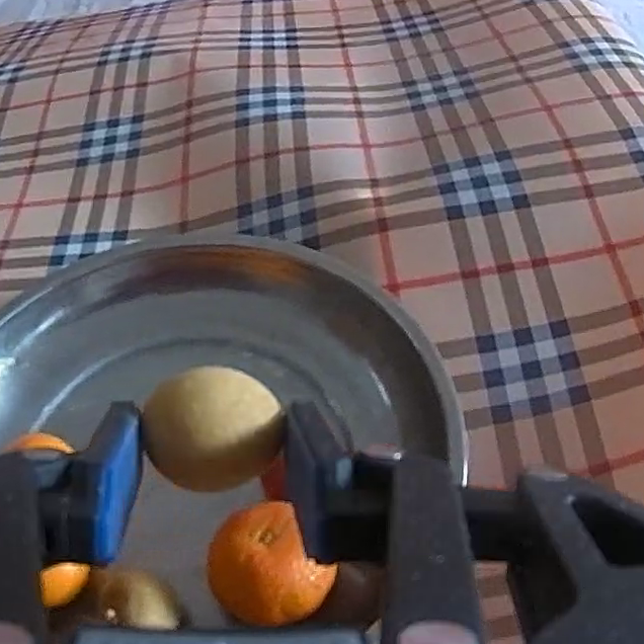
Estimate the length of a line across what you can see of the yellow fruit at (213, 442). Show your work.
Physical size: about 2.3 cm
Endpoints: (213, 367), (213, 491)
Size in the image = 491 - 367 = 124 px
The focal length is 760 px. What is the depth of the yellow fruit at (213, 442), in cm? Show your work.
Distance from the camera = focal length * physical size / size in the image = 760 * 2.3 / 124 = 14.1 cm
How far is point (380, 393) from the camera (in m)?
0.283
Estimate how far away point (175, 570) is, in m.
0.256
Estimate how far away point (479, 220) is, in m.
0.327
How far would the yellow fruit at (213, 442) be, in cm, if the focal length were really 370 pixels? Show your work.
Distance from the camera = focal length * physical size / size in the image = 370 * 2.3 / 124 = 6.9 cm
